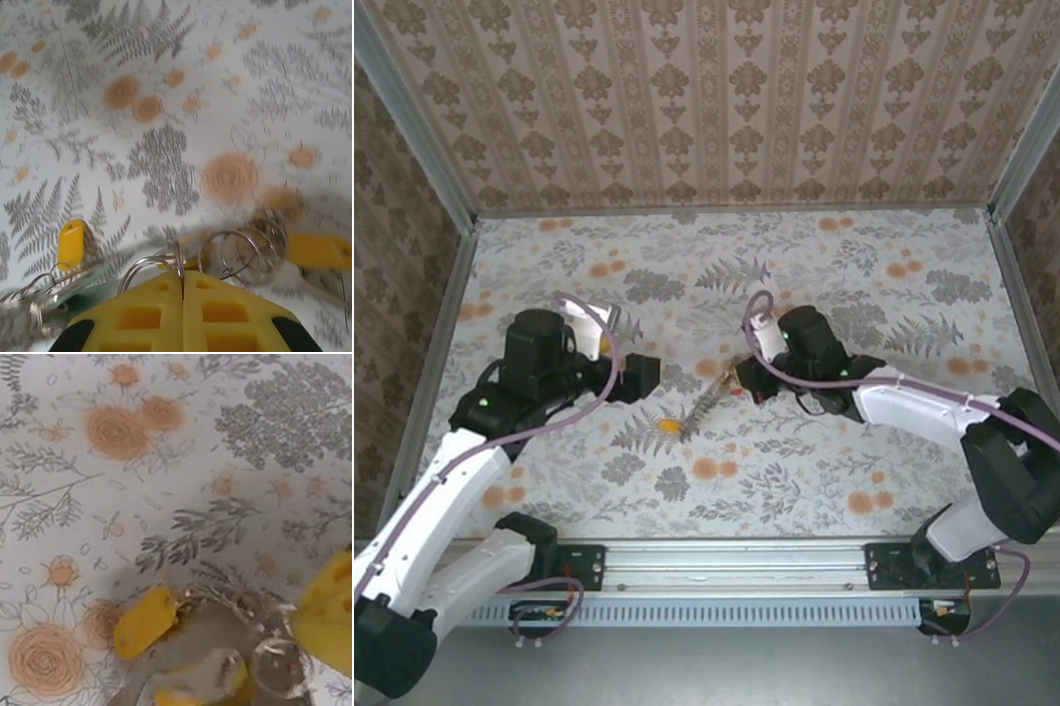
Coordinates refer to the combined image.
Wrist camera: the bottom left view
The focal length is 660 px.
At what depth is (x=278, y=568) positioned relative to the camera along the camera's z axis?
428mm

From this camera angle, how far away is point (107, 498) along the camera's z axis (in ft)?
1.333

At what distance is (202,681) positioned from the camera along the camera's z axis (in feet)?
0.878

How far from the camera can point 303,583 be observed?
428 mm

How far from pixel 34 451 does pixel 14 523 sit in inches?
2.27

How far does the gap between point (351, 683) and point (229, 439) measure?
18.6 centimetres

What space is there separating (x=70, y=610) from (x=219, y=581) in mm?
98

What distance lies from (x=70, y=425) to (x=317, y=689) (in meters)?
0.223

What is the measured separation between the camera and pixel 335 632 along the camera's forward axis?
0.244 m

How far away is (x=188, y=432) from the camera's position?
0.467m

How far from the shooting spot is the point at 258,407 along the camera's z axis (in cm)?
51.1

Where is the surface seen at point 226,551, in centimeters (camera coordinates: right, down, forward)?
(3.0, 1.4, 41.8)

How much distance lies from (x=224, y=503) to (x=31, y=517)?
0.131 meters

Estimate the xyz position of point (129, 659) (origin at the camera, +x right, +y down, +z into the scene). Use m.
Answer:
(-0.024, 0.067, 0.336)

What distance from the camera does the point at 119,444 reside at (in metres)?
0.436

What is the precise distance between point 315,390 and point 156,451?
6.71 inches

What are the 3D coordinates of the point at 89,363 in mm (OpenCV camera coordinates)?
(-62, -115, 470)

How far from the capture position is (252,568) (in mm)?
419
